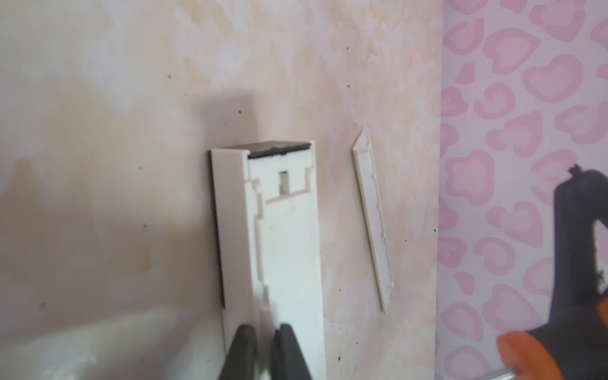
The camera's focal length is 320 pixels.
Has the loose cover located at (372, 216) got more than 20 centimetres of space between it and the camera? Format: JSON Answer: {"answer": true}
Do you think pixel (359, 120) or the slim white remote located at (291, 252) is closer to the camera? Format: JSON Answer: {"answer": "slim white remote located at (291, 252)"}
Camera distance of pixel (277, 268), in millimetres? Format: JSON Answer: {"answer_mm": 98}
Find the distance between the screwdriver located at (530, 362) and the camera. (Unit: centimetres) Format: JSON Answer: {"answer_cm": 11.5}
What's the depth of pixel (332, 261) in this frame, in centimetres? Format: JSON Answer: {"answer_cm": 19.4}
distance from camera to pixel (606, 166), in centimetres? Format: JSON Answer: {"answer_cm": 54.1}
